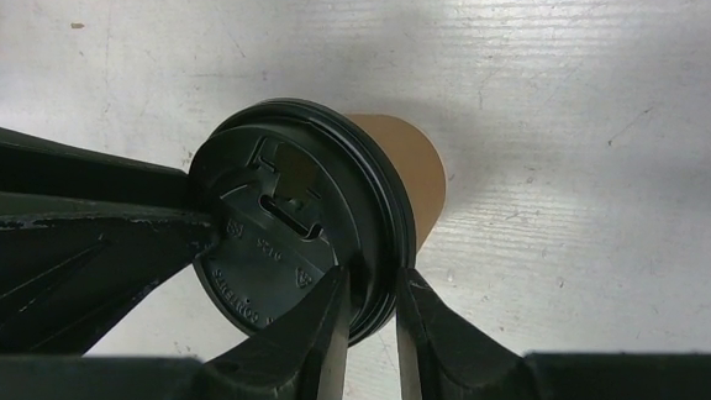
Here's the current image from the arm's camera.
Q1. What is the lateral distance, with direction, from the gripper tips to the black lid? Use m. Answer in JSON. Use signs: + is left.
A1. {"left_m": 0.020}

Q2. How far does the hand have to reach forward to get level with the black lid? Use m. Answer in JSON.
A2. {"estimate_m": 0.019}

